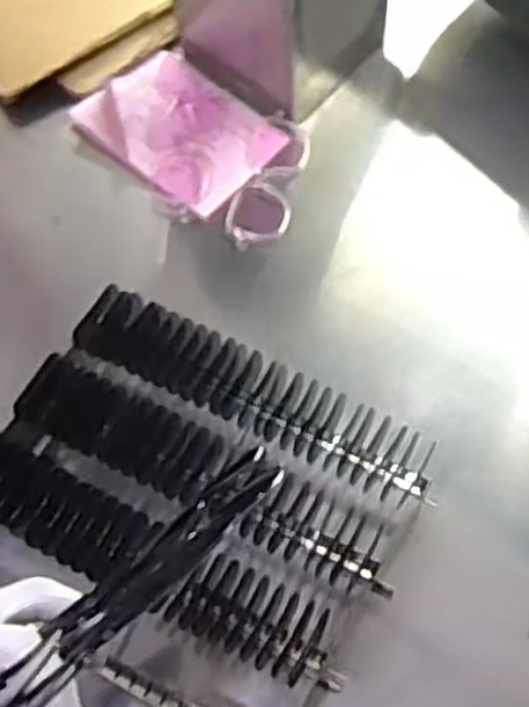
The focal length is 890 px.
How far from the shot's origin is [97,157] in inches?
36.32

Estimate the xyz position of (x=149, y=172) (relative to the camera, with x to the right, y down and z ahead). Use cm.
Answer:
(-10.6, -16.9, 88.1)

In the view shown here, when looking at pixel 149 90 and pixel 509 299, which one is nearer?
pixel 509 299

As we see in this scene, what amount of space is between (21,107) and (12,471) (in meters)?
0.43

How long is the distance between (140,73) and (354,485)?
49.7 cm

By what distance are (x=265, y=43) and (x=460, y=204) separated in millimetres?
254

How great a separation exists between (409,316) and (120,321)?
269 mm

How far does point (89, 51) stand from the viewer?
0.93 meters

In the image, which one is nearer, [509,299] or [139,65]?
[509,299]

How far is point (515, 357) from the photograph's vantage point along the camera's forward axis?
80.2cm

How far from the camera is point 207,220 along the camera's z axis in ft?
2.85

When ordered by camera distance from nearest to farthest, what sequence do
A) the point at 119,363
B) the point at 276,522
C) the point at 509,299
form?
1. the point at 276,522
2. the point at 119,363
3. the point at 509,299

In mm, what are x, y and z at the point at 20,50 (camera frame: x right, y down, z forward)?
(-239, -297, 950)

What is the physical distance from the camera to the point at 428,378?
828 millimetres

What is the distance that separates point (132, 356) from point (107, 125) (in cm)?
29.7

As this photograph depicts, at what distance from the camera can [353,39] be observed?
901 millimetres

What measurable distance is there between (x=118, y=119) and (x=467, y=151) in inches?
14.84

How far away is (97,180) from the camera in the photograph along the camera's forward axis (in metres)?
0.93

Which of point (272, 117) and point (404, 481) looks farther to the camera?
point (272, 117)

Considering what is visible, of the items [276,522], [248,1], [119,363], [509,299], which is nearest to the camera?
[276,522]

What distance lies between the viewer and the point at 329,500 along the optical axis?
0.65 meters

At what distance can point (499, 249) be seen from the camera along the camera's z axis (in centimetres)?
89.7

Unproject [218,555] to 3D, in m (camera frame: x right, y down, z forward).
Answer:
(-0.032, 0.142, 0.621)
